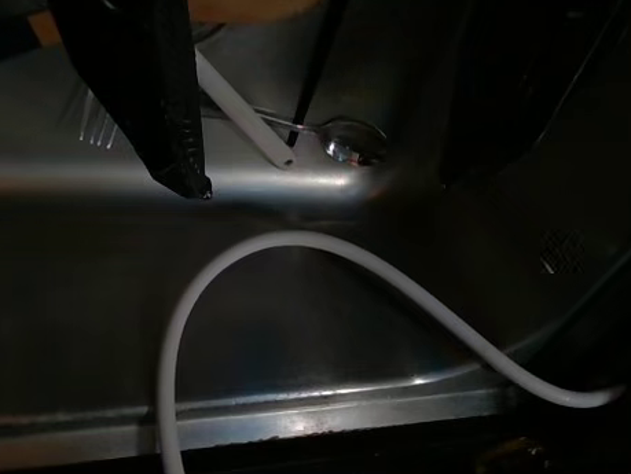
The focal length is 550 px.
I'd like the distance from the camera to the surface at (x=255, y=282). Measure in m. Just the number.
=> 0.395
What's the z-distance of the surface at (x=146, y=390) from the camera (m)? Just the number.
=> 0.317
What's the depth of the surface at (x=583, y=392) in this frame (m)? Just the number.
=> 0.378
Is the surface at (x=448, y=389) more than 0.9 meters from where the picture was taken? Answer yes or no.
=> No
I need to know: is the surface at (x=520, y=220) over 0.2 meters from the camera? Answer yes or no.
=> Yes
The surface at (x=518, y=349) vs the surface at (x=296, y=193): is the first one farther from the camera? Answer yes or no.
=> No
